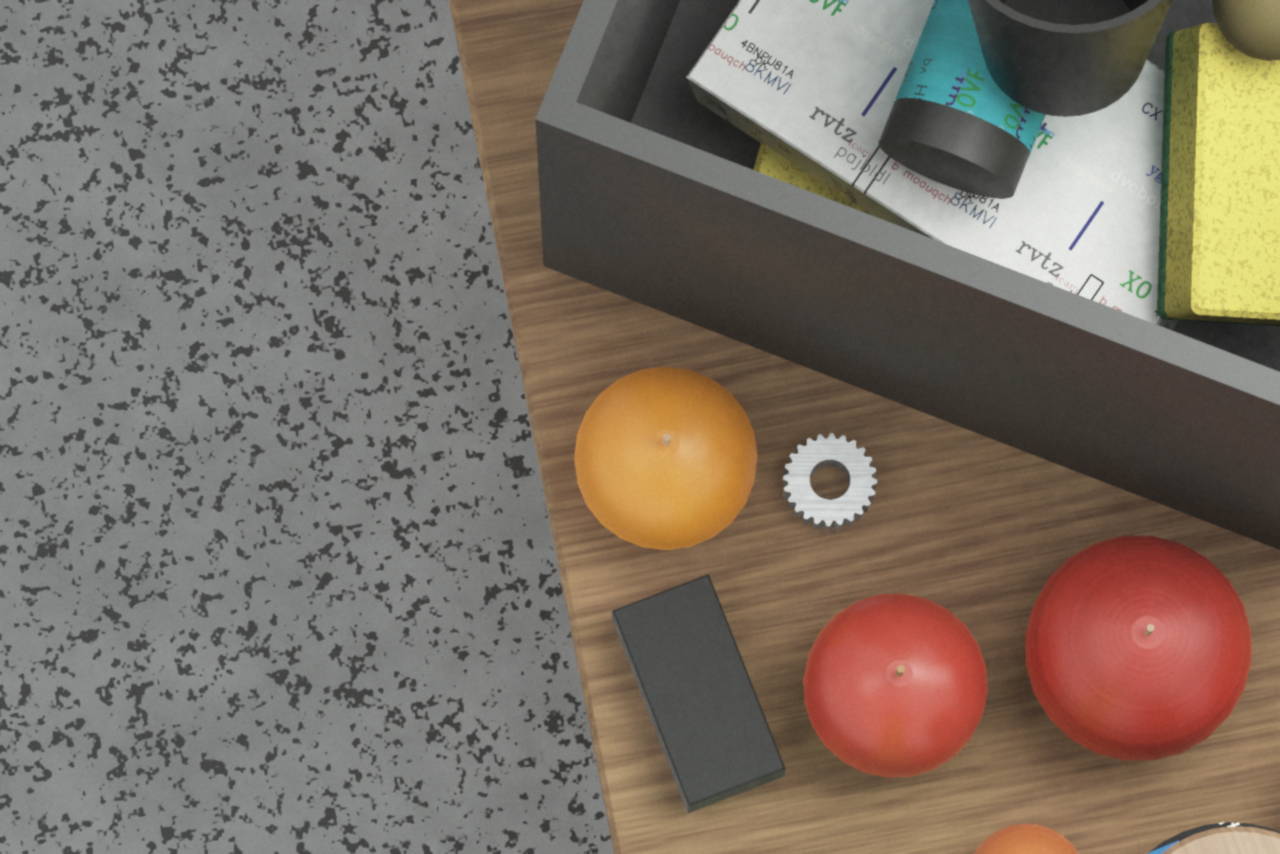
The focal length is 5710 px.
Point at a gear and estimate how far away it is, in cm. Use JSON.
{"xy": [840, 460], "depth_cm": 201.7}
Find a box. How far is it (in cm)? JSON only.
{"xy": [698, 693], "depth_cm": 199.2}
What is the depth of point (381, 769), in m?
2.904
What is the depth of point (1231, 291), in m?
1.917
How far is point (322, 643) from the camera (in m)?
2.916
